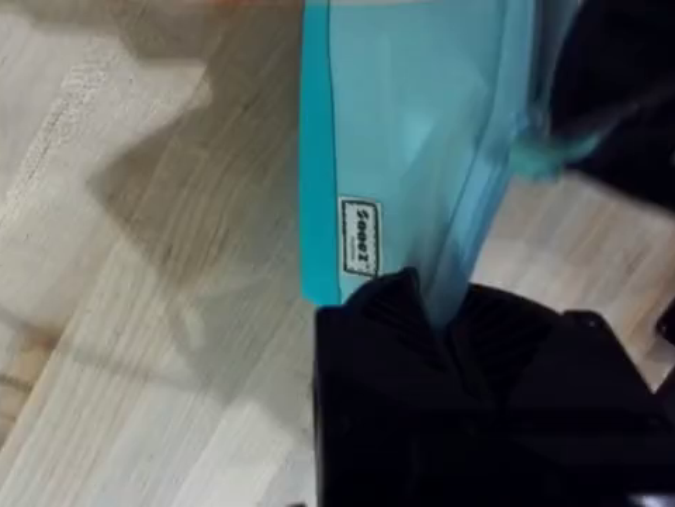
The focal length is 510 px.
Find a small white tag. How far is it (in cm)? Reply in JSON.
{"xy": [359, 210], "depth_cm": 20.0}
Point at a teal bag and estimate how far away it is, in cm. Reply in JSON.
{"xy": [422, 71], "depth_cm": 17.4}
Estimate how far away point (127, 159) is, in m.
0.223
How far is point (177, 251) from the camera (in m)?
0.240
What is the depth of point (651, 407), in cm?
11.8
